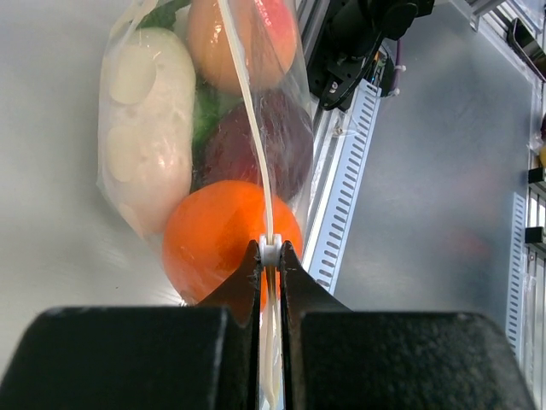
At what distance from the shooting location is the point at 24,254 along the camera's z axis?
9.90 inches

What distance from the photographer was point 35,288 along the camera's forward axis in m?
0.252

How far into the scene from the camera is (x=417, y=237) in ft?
1.500

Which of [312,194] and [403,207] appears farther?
[403,207]

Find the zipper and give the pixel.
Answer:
(248, 102)

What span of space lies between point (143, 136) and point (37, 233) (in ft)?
0.464

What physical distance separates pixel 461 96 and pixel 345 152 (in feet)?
0.995

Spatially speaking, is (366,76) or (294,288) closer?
(294,288)

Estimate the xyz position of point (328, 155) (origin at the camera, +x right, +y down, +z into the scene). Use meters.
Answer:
(0.064, -0.064, 0.406)

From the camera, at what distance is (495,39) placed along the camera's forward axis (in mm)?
664

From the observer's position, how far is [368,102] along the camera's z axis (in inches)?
17.85

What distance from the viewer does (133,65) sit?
0.194m

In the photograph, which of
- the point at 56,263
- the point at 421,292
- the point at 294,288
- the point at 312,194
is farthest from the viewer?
the point at 421,292

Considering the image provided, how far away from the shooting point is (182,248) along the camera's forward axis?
18.0cm

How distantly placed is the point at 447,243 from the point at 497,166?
217 mm

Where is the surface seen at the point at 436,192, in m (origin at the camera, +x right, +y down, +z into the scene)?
(0.239, -0.022, 0.493)

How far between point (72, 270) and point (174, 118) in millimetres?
161

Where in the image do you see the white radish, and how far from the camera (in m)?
(146,137), 0.192 m

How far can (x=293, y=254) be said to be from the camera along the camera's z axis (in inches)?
4.95
